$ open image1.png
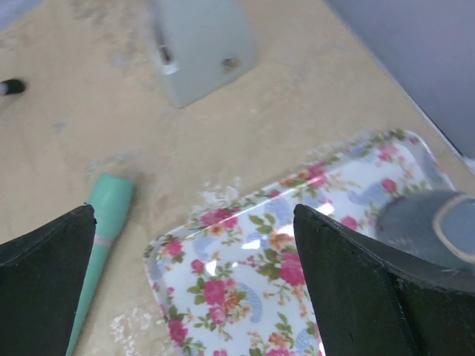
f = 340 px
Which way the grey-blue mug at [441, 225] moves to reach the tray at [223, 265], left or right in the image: left.
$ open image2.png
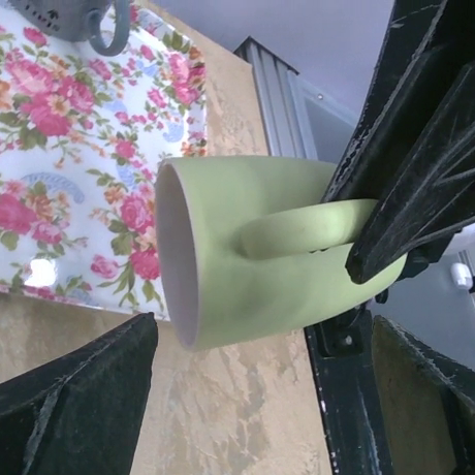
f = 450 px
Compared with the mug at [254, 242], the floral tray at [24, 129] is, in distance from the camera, farther.
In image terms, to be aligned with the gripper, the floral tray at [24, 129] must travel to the right.
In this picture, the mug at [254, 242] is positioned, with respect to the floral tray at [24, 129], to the right.
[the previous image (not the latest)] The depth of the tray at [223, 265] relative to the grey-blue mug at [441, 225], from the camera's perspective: farther.
